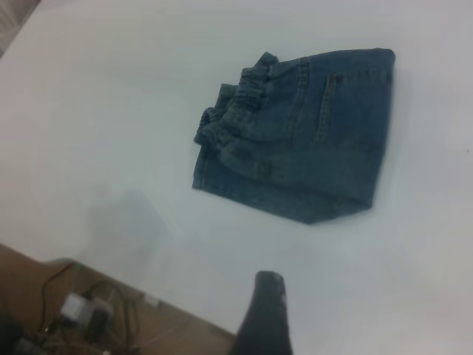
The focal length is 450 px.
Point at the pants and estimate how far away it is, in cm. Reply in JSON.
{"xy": [303, 132], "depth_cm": 62.7}
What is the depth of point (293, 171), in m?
0.610
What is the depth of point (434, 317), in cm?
50.5
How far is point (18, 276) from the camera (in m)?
0.732
